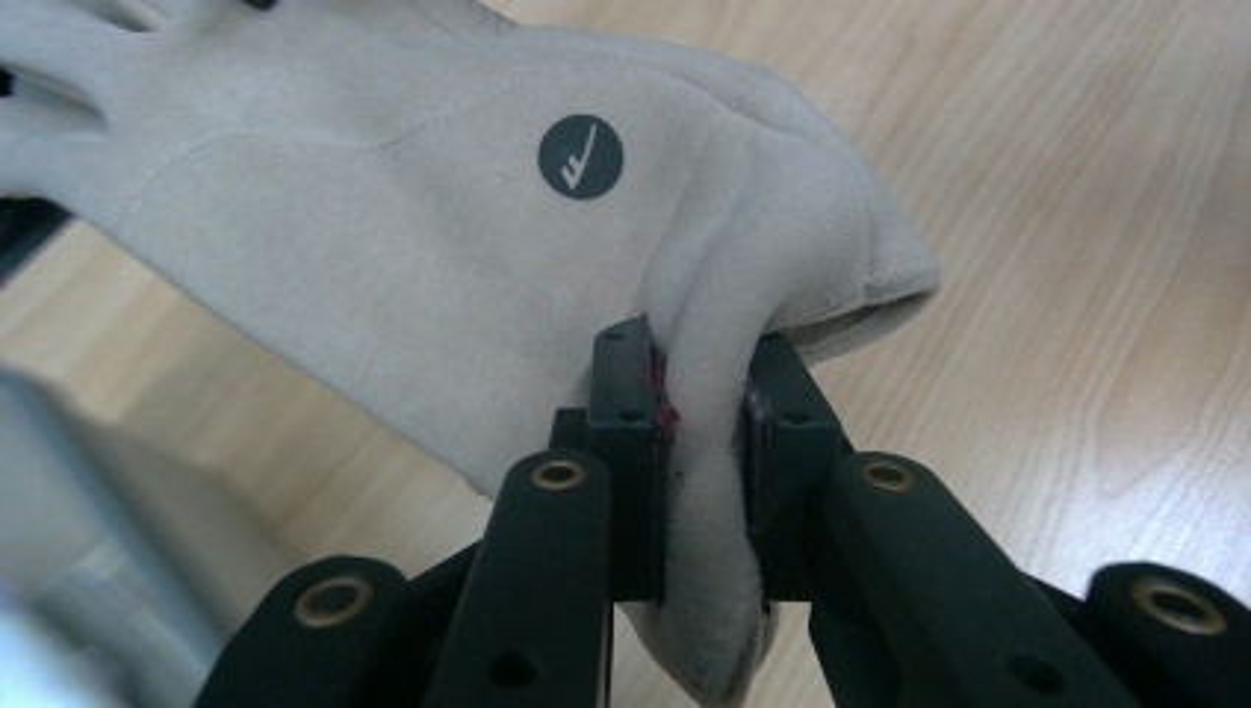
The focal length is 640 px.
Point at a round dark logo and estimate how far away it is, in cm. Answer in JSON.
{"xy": [579, 151], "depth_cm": 11.0}
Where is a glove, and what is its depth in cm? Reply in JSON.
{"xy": [432, 184], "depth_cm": 11.0}
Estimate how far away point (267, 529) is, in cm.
24.0
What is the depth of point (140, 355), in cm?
29.8
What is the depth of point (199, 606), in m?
0.140
